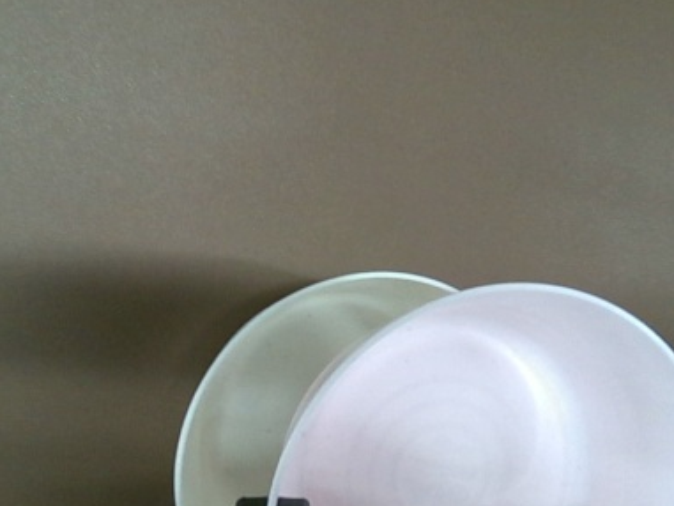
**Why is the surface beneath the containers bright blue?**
It is brown, not blue.

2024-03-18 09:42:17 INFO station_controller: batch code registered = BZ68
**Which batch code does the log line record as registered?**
The registered batch code is BZ68.

**distance camera the white bowl located at [246, 414]
Answer in centimetres. Format: JSON**
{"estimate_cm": 23.3}

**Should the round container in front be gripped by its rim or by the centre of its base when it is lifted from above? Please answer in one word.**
Rim

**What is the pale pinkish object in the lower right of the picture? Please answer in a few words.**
A round bowl.

